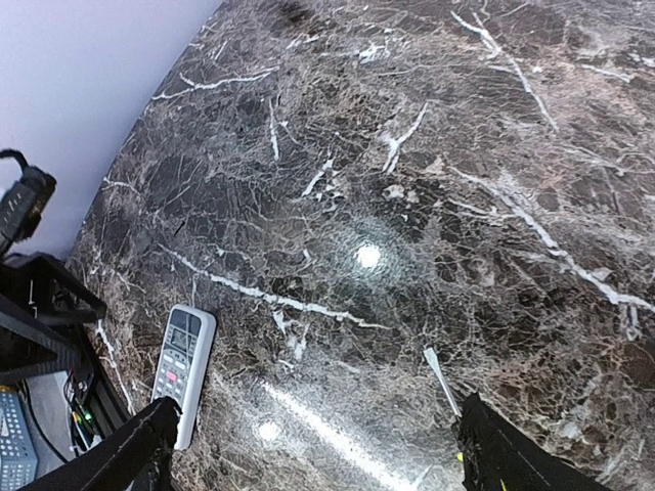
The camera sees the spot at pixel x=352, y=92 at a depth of 301 millimetres.
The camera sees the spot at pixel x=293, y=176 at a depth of 304 millimetres.
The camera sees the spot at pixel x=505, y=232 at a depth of 205 millimetres.
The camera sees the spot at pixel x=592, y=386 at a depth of 150 millimetres.
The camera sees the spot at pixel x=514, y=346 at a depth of 182 millimetres.
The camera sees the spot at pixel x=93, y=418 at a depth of 356 millimetres.
